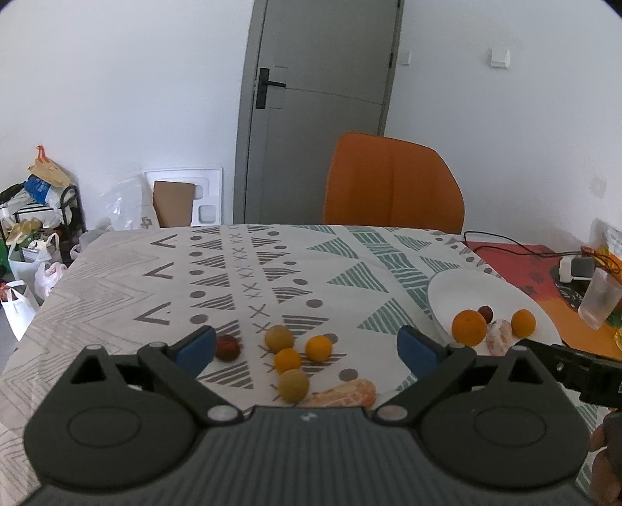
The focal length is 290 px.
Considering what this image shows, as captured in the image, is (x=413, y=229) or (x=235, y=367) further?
(x=413, y=229)

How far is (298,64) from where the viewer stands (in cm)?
133.2

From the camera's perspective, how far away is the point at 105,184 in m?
1.355

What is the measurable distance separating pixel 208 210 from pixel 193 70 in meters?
0.827

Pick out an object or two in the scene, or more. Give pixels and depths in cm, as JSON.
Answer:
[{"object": "bench", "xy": [116, 265], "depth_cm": 33.7}]

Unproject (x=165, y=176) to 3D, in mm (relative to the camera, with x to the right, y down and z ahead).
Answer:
(-809, -472, 1445)

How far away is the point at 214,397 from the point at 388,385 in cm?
21.8

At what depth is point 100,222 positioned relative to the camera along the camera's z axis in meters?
1.378

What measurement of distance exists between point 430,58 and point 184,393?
166.9 cm

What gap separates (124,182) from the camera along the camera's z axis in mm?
1287

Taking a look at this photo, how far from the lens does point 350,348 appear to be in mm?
279

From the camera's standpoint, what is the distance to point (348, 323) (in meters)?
0.306

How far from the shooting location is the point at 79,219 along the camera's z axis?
4.425 feet

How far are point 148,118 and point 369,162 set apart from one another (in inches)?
49.87

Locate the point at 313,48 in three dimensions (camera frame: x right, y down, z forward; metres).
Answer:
(0.030, -1.180, 1.299)

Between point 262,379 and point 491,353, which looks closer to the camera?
point 262,379

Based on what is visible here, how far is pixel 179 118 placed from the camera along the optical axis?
1.323m

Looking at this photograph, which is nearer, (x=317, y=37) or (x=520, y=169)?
(x=520, y=169)
